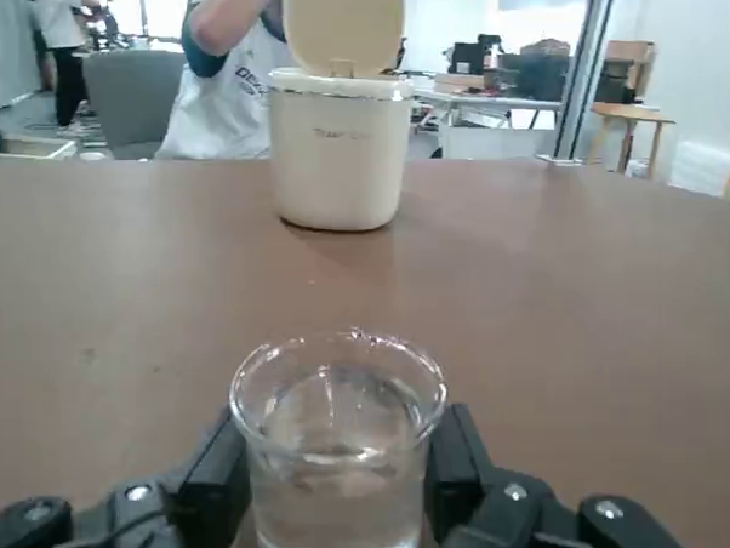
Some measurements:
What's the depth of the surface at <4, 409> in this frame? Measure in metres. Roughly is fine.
0.21
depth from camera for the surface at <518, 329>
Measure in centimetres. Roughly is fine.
31
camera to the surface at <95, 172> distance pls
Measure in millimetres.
579
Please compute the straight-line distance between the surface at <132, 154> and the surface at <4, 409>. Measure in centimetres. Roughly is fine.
127
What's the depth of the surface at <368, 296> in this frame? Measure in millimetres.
334
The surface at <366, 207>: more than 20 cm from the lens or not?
yes
